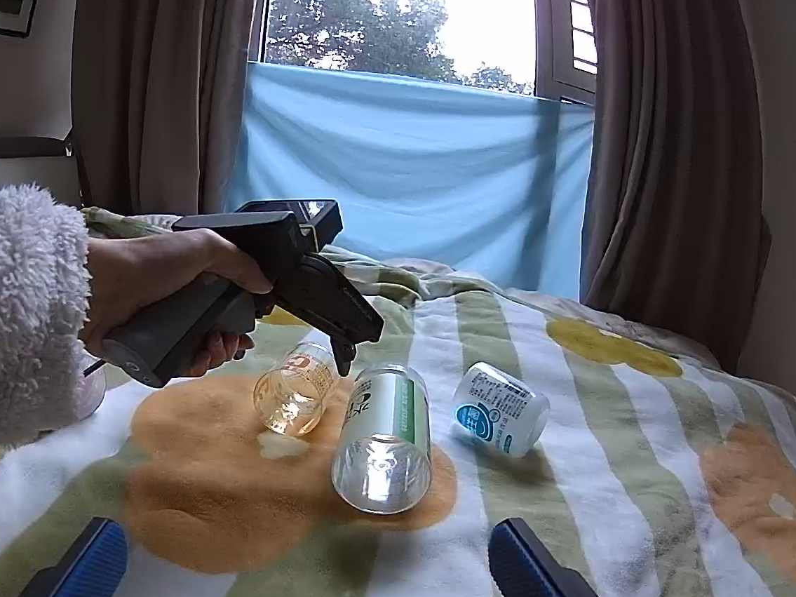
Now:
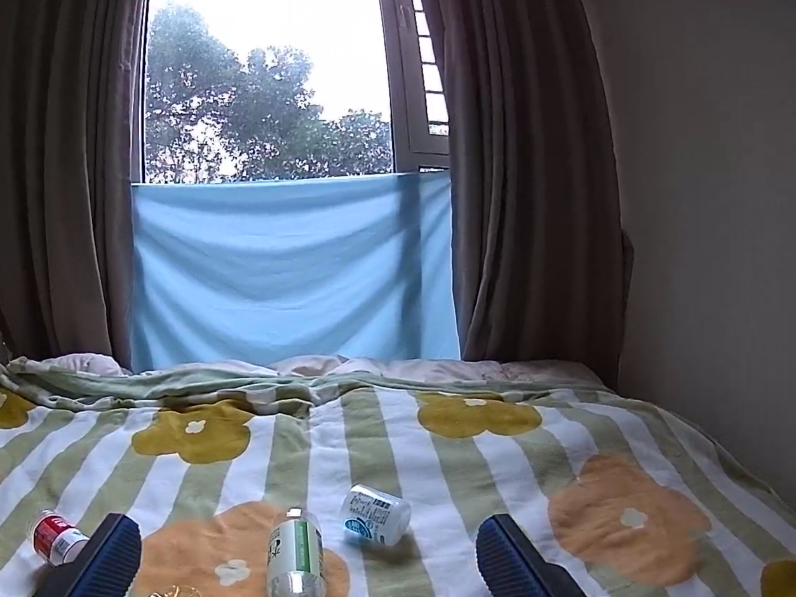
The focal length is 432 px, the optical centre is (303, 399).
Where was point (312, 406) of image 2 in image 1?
[419, 298]
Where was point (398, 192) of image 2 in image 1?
[536, 116]
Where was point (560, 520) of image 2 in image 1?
[713, 482]
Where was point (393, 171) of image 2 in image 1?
[533, 95]
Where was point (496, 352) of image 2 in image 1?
[621, 306]
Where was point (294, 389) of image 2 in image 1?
[401, 275]
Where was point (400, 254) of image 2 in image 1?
[531, 181]
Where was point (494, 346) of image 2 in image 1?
[619, 299]
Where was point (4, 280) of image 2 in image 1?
[93, 141]
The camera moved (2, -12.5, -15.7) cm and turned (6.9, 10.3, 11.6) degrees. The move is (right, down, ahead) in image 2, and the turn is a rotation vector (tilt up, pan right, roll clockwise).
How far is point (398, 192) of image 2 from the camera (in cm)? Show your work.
In image 1: (536, 116)
Lens distortion: too large to triangulate
Depth ≈ 123.8 cm
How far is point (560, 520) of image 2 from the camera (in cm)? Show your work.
In image 1: (713, 482)
Lens distortion: too large to triangulate
Depth ≈ 50.7 cm
